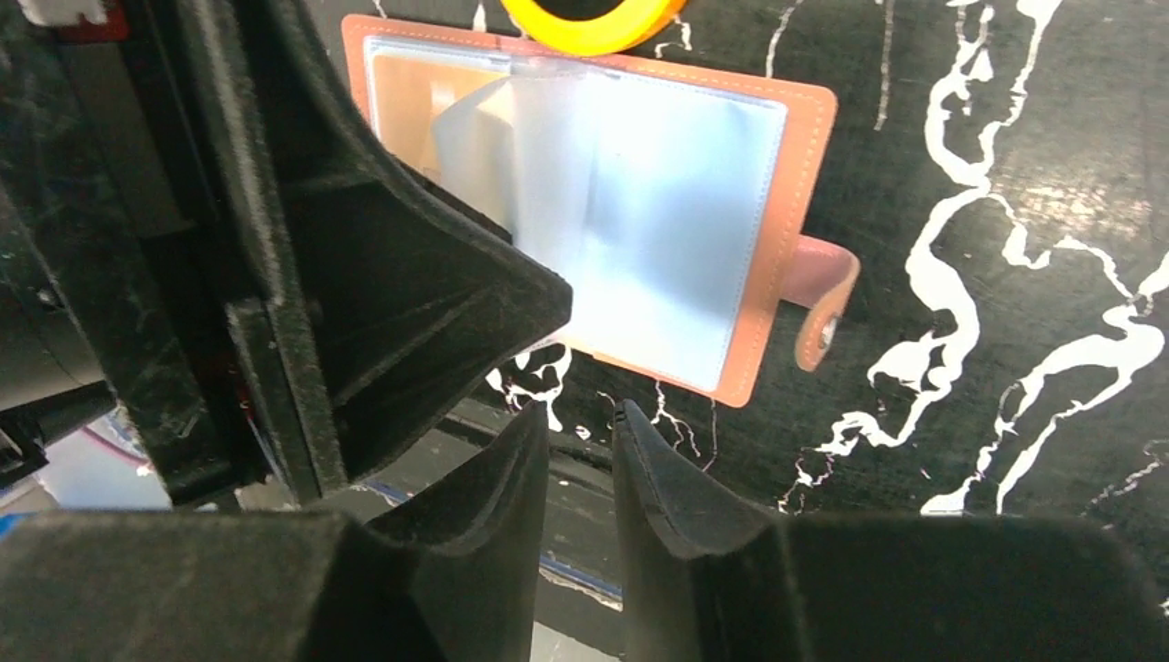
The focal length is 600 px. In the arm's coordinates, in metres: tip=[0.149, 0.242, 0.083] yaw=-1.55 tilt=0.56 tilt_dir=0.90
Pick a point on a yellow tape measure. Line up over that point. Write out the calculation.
Yellow tape measure: pixel (611, 33)
Going straight down, the gripper lands at: (659, 307)
Offset right in the picture ≈ -0.014 m
Offset up in the picture ≈ 0.081 m
Picture right, in the arm's axes = (cos(yaw), sin(yaw)) = (cos(-1.55), sin(-1.55)) = (0.021, -1.000)
Picture up, in the arm's axes = (-sin(yaw), cos(yaw)) = (1.000, 0.021)
Move = offset right * picture right + offset up * picture up = -0.014 * (0.021, -1.000) + 0.081 * (1.000, 0.021) = (0.081, 0.016) m
Target = tip + move = (0.149, 0.242) + (0.081, 0.016) = (0.230, 0.258) m
Length of the move = sqrt(0.081^2 + 0.016^2) = 0.083 m
Lined up before the move (within 0.02 m)? 0.083 >= 0.02, so no
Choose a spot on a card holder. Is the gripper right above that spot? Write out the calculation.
Card holder: pixel (638, 162)
Going straight down, the gripper lands at: (659, 307)
Offset right in the picture ≈ -0.010 m
Offset up in the picture ≈ 0.046 m
Picture right, in the arm's axes = (cos(yaw), sin(yaw)) = (cos(-1.55), sin(-1.55)) = (0.021, -1.000)
Picture up, in the arm's axes = (-sin(yaw), cos(yaw)) = (1.000, 0.021)
Move = offset right * picture right + offset up * picture up = -0.010 * (0.021, -1.000) + 0.046 * (1.000, 0.021) = (0.046, 0.011) m
Target = tip + move = (0.149, 0.242) + (0.046, 0.011) = (0.195, 0.253) m
Length of the move = sqrt(0.046^2 + 0.011^2) = 0.047 m
Lined up (within 0.02 m)? 0.047 >= 0.02, so no
